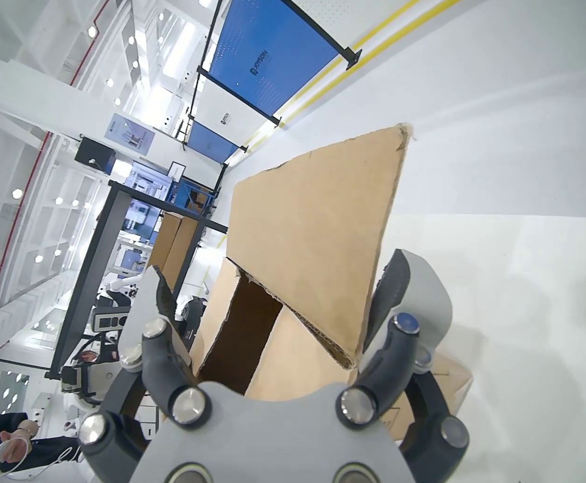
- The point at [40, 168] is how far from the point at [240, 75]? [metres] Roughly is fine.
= 4.1
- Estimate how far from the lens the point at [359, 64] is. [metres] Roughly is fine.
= 1.8
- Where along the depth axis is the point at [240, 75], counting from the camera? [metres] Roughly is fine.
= 2.5
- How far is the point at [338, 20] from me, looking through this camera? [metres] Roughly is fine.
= 1.6
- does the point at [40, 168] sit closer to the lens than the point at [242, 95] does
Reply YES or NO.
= NO
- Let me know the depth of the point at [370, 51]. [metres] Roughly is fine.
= 1.7
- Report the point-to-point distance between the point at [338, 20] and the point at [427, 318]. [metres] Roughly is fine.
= 2.3
